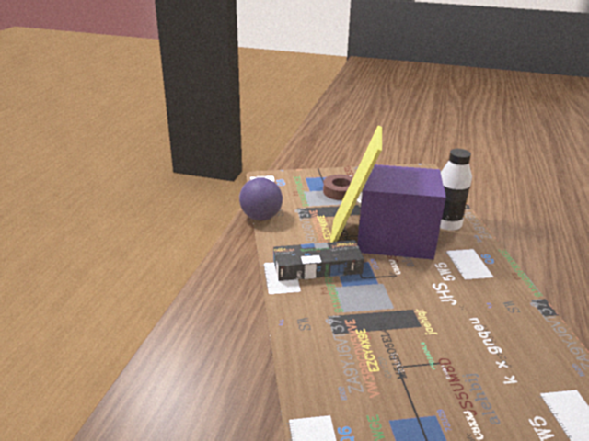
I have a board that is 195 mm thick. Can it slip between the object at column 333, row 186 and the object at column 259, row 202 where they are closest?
nope

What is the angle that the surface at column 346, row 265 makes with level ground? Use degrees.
90 degrees

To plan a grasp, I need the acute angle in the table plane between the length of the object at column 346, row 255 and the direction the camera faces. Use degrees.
80 degrees

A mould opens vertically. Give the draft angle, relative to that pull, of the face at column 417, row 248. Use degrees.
0 degrees

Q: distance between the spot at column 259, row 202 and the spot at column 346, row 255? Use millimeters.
163 mm

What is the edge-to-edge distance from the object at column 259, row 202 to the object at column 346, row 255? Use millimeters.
86 mm

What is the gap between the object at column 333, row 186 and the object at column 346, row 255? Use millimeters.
156 mm

